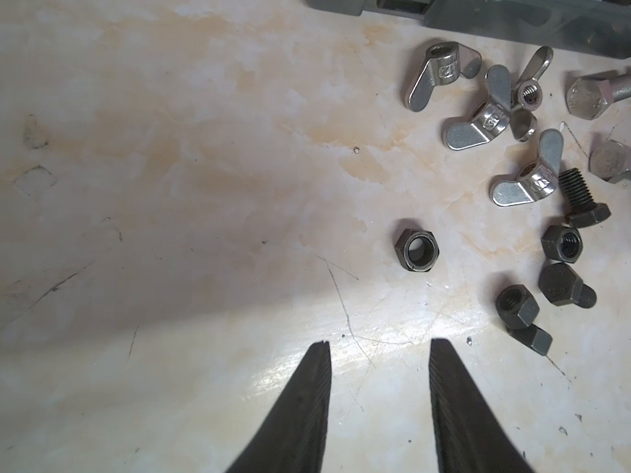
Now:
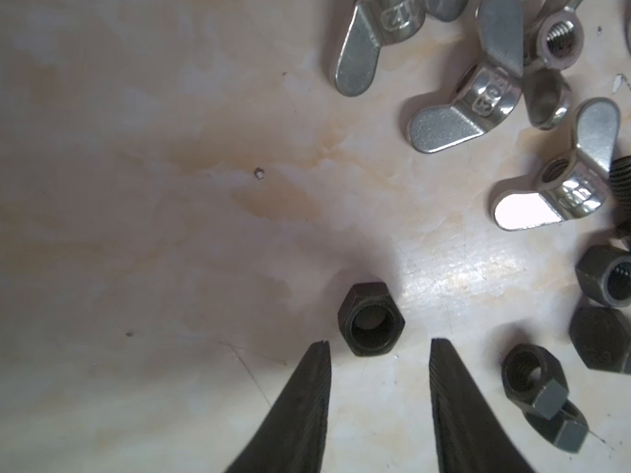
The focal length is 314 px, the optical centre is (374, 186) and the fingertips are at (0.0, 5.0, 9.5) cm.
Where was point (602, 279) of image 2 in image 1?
[557, 243]
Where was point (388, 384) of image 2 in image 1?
[421, 305]
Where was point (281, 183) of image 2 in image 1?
[368, 157]
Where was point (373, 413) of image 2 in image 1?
[410, 325]
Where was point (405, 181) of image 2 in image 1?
[440, 167]
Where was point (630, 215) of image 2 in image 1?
[573, 204]
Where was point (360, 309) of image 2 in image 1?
[413, 238]
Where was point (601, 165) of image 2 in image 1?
[554, 168]
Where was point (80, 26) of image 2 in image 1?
[271, 53]
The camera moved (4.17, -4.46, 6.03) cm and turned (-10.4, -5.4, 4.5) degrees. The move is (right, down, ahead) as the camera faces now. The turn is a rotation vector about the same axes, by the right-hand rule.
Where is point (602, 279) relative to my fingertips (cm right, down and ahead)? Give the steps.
In image 1: (557, 243)
Lens distortion: small
With the camera's turn undone = (557, 243) rotated by (10.4, 5.4, -4.5) degrees = (598, 171)
Parallax in y = 171 − 279 = -108 px
Pixels from centre = 171 − 186 = -15 px
Depth = (focal length × move down − pixels from centre × move ahead) / parallax = (314 × (-4.46) − (-15) × 6.03) / (-108) = (-1400.44 − (-90.45)) / (-108) = -1309.99 / (-108) = 12.1 cm
Right of the camera ≈ 8.8 cm
Down from the camera ≈ 3.4 cm
From the fingertips = (right, down, depth) − fingertips = (8.8, 3.4, 12.1) − (0.0, 5.0, 9.5) = (8.8, -1.6, 2.6) cm
Between the fingers? no
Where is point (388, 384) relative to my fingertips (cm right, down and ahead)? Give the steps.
In image 1: (421, 305)
Lens distortion: small
With the camera's turn undone = (421, 305) rotated by (10.4, 5.4, -4.5) degrees = (456, 240)
Parallax in y = 240 − 384 = -144 px
Pixels from centre = 240 − 186 = 54 px
Depth = (focal length × move down − pixels from centre × move ahead) / parallax = (314 × (-4.46) − 54 × 6.03) / (-144) = (-1400.44 − 325.62) / (-144) = -1726.06 / (-144) = 12.0 cm
Right of the camera ≈ 0.5 cm
Down from the camera ≈ 7.1 cm
From the fingertips = (right, down, depth) − fingertips = (0.5, 7.1, 12.0) − (0.0, 5.0, 9.5) = (0.5, 2.1, 2.5) cm
Between the fingers? no
